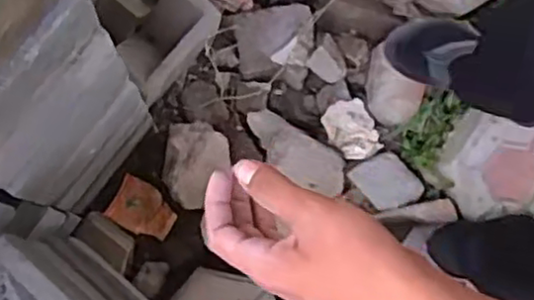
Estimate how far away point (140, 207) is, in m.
1.126
